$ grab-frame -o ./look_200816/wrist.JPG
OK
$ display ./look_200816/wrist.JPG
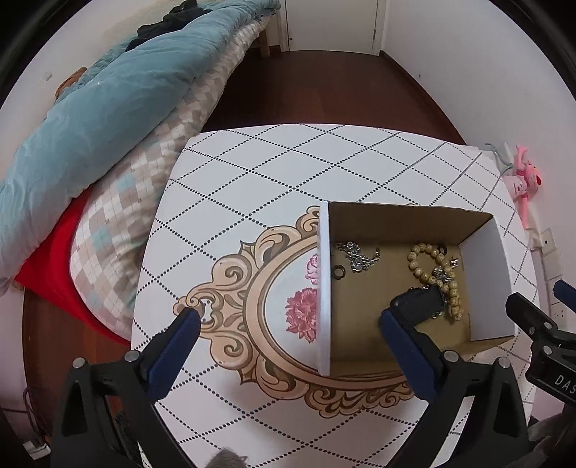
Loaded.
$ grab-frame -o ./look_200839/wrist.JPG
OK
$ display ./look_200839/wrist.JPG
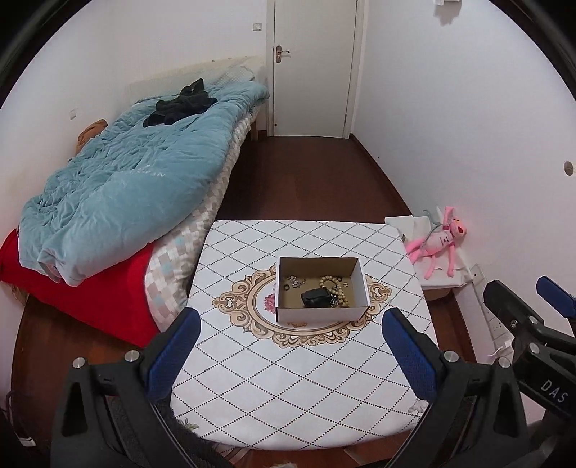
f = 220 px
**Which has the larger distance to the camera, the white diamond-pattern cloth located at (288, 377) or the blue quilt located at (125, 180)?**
The blue quilt

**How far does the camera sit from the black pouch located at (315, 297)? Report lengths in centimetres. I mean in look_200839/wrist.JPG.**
42 cm

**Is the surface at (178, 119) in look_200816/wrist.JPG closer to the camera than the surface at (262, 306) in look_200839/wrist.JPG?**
Yep

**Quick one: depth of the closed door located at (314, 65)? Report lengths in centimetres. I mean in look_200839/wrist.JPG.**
163 cm

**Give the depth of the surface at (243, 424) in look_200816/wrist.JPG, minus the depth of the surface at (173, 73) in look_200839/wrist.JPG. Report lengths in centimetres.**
-131 cm

